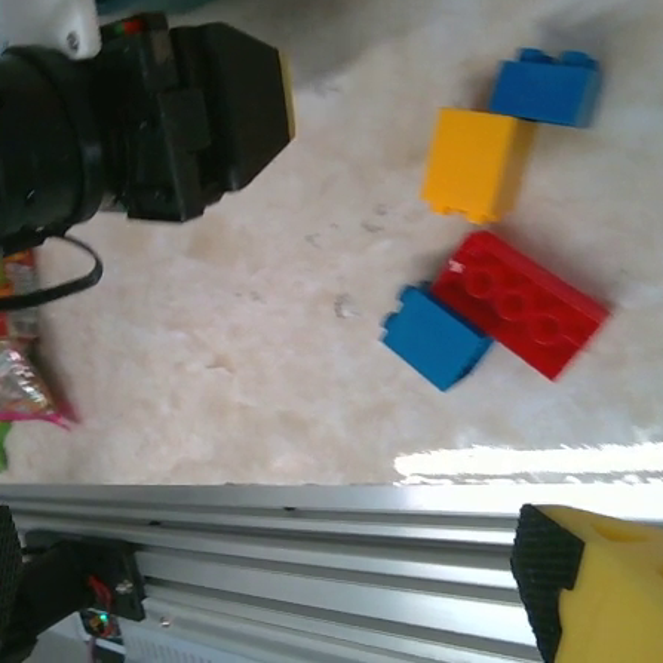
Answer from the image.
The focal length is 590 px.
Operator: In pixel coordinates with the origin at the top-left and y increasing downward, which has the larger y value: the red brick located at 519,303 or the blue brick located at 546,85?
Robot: the red brick
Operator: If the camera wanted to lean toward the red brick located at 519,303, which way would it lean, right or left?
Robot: right
